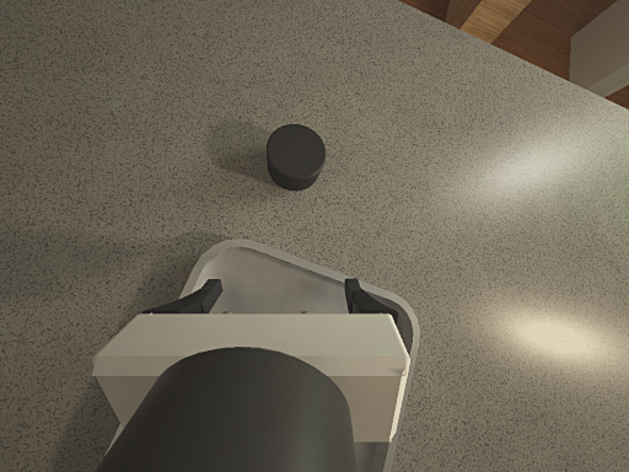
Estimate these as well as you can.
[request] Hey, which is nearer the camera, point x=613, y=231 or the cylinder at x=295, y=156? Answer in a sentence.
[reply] Pretty sure it's the cylinder at x=295, y=156.
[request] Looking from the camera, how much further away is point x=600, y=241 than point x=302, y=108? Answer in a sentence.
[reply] It's 4.4 cm farther away.
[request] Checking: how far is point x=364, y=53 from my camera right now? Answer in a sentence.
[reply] That's 26.3 cm.
